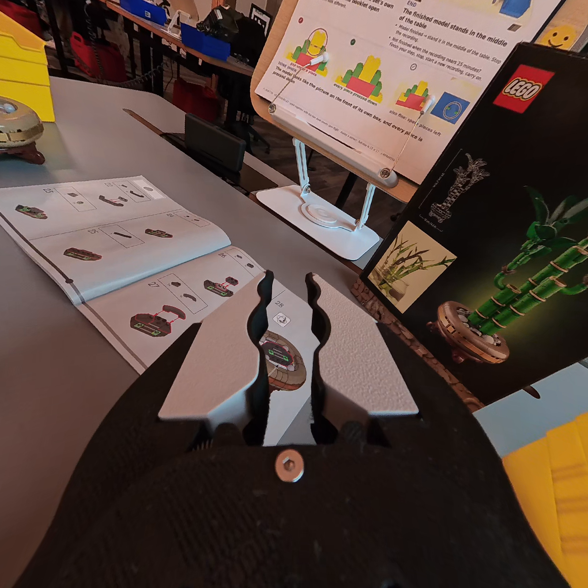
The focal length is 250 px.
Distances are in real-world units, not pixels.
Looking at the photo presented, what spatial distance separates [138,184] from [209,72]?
2272mm

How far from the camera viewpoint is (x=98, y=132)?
43.0cm

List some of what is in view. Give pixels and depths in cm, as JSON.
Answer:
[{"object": "instruction sheet", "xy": [366, 79], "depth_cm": 30.9}, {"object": "open instruction booklet", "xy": [127, 254], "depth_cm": 24.4}]

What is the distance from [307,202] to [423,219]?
0.287m

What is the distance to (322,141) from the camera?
325 millimetres

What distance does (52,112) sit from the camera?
0.392m

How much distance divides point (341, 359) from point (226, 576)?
53 mm

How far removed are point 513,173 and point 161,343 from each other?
0.317 m

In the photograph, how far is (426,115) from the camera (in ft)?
0.942

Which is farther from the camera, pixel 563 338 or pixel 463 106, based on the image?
pixel 463 106

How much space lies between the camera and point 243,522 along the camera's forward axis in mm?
43

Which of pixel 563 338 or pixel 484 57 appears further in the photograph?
pixel 484 57

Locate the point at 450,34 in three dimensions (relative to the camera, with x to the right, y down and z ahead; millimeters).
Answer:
(169, -281, 267)

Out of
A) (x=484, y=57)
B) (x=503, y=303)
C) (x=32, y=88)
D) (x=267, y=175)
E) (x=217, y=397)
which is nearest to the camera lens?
(x=217, y=397)

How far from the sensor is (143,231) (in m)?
0.283

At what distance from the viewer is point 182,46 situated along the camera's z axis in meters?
1.716

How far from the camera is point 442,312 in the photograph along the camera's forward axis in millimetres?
254

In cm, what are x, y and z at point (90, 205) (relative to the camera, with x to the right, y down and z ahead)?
(-24.4, -10.6, 29.5)
